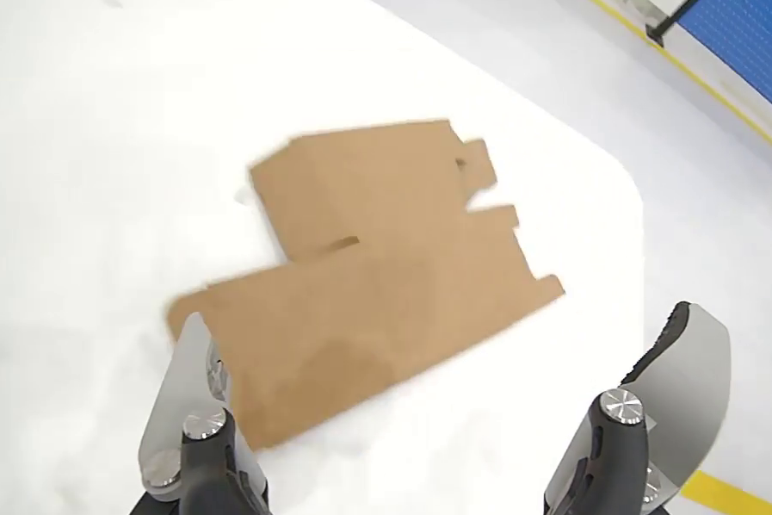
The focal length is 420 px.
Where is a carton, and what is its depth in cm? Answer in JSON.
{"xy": [369, 272], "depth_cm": 24.0}
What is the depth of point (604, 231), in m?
0.345
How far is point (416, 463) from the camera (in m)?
0.213
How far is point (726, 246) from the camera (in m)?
1.777
